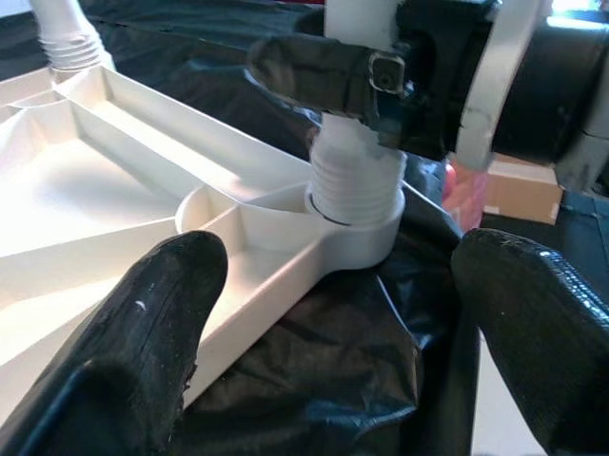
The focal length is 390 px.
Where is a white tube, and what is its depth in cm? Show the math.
Position in the image: (70, 42)
Opposite edges: (43, 47), (90, 24)
Span in pixels = √((90 − 43)² + (47 − 24)²) = 52 px
True span ≈ 4.3 cm
Depth = focal length × true span ÷ span in pixels = 390 × 4.3 ÷ 52 = 32.2 cm
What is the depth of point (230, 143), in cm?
26.1
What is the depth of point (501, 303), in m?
0.08
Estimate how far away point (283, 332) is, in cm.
17.8
